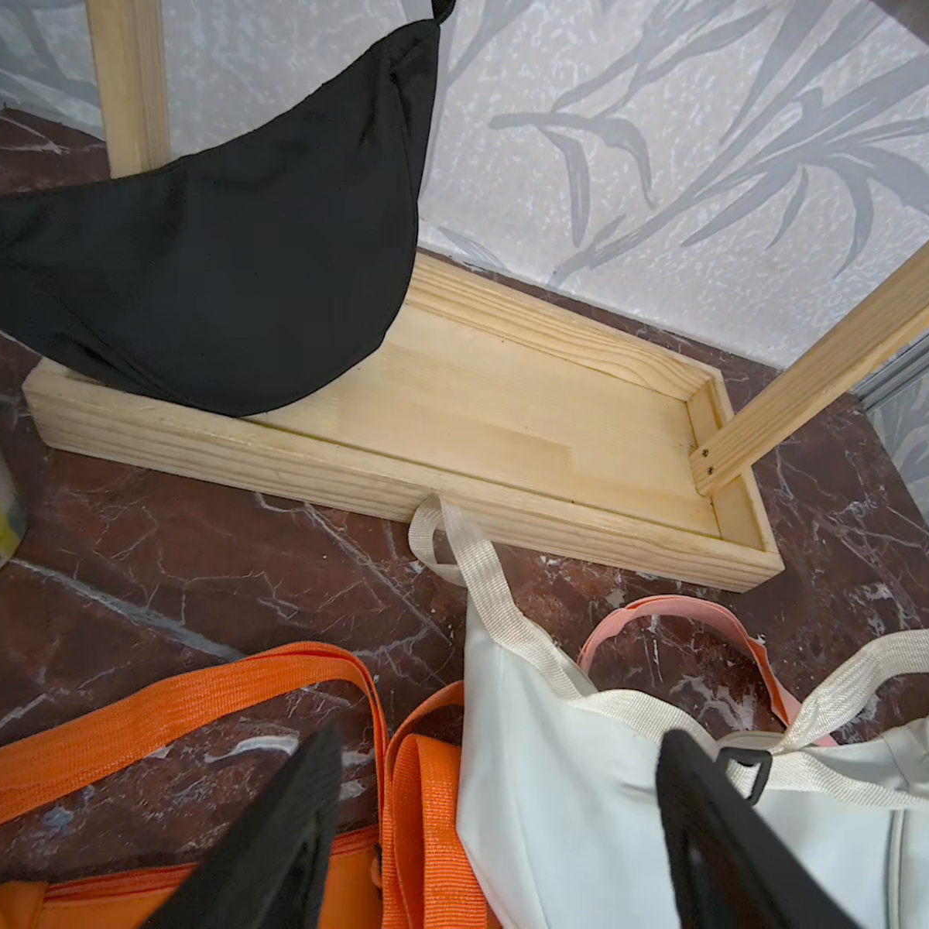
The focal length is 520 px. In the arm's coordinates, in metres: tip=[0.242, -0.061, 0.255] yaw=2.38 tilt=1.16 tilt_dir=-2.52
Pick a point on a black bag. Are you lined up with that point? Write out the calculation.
Black bag: at (178, 264)
Where the gripper would land if it went straight down: (309, 842)
Offset right in the image ≈ -0.143 m
Offset up in the image ≈ 0.252 m
Image right, in the arm's axes = (cos(yaw), sin(yaw)) = (cos(2.38), sin(2.38)) = (-0.724, 0.690)
Image up, in the arm's axes = (-sin(yaw), cos(yaw)) = (-0.690, -0.724)
Move = offset right · image right + offset up · image up = -0.143 · (-0.724, 0.690) + 0.252 · (-0.690, -0.724) = (-0.070, -0.281) m
New position = tip + move = (0.242, -0.061) + (-0.070, -0.281) = (0.172, -0.342) m
Distance to move = √((-0.070)² + (-0.281)²) = 0.290 m
Lined up (within 0.02 m)? 0.290 ≥ 0.02, so no
